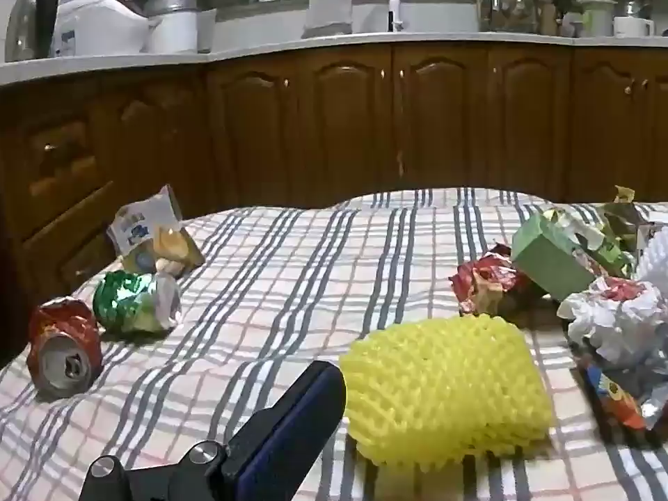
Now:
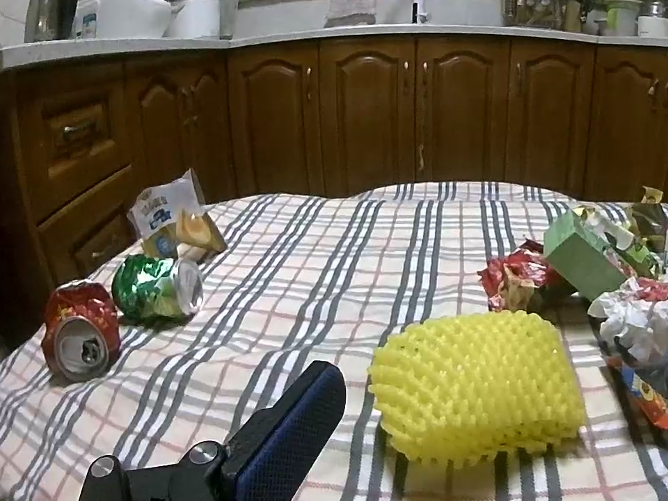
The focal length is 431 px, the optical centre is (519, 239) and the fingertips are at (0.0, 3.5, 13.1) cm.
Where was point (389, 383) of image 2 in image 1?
[352, 389]
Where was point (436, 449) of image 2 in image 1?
[402, 453]
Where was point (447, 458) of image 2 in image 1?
[414, 462]
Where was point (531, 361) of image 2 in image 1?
[495, 364]
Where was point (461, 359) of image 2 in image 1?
[422, 364]
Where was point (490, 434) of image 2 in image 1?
[457, 438]
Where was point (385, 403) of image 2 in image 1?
[350, 409]
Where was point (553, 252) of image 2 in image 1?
[520, 255]
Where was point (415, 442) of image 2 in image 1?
[378, 446]
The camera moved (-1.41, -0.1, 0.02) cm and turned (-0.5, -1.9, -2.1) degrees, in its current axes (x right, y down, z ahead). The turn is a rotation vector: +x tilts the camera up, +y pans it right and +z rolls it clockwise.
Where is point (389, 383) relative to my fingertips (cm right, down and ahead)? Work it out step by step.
In image 1: (352, 389)
Lens distortion: too large to triangulate
Depth ≈ 18.7 cm
Right of the camera ≈ -6.1 cm
Down from the camera ≈ 6.7 cm
Offset = (right, down, depth) - fingertips = (-6.1, 6.7, 18.7) - (0.0, 3.5, 13.1) = (-6.1, 3.2, 5.6) cm
If I closed now, would that point be between the fingertips? no
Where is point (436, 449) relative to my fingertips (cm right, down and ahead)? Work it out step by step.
In image 1: (402, 453)
Lens distortion: too large to triangulate
Depth ≈ 17.1 cm
Right of the camera ≈ -3.6 cm
Down from the camera ≈ 9.3 cm
Offset = (right, down, depth) - fingertips = (-3.6, 9.3, 17.1) - (0.0, 3.5, 13.1) = (-3.6, 5.8, 4.0) cm
If I closed now, would that point be between the fingertips? no
